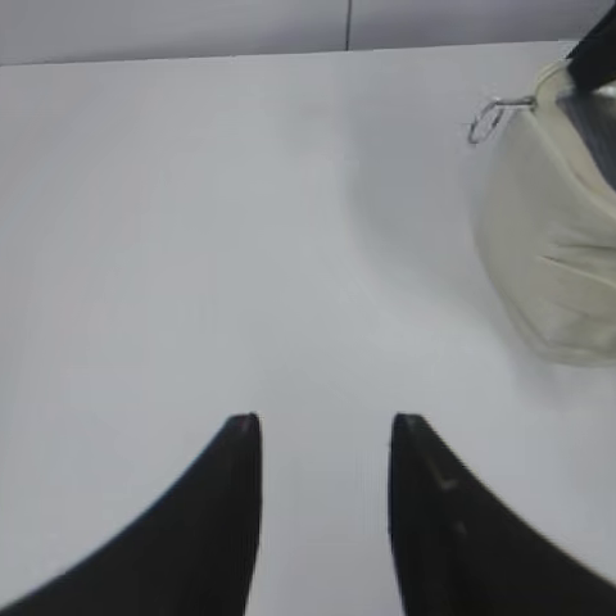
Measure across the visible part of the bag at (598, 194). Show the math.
Actual size ≈ 17.3 cm
Opposite edges: (598, 90), (598, 365)
Size in the image = 365 − 90 = 275 px
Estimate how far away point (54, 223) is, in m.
0.502
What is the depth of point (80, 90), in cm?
61.7
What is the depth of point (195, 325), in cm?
43.9
